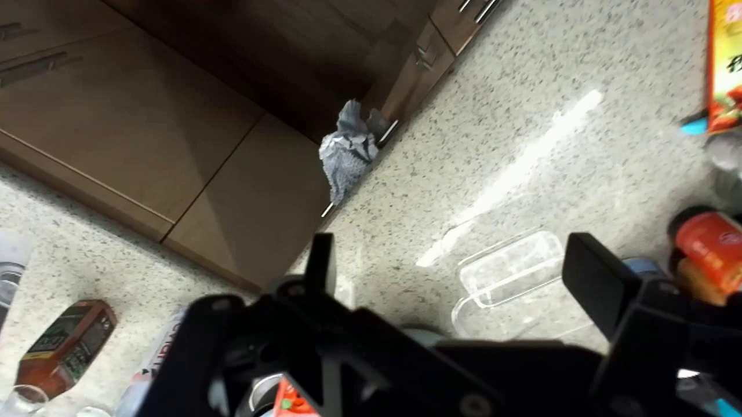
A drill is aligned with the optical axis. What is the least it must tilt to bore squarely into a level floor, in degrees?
roughly 31 degrees
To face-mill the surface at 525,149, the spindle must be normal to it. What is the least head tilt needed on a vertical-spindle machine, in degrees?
roughly 0 degrees
